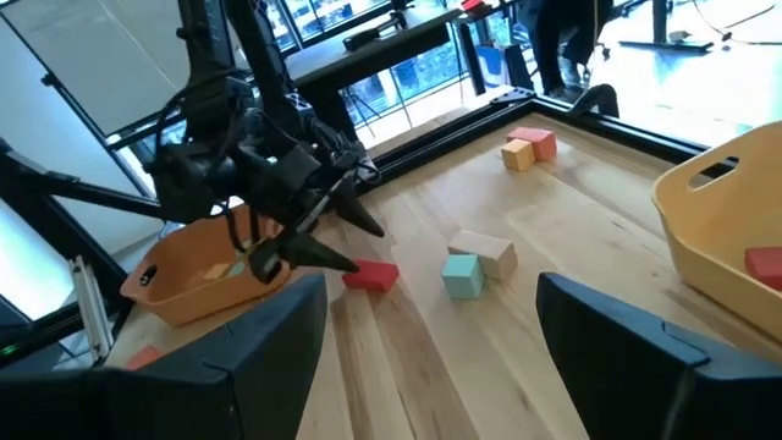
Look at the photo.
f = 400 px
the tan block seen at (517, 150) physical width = 41 millimetres
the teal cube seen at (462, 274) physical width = 39 millimetres
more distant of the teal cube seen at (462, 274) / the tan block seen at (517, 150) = the tan block
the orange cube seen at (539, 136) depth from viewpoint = 524 millimetres
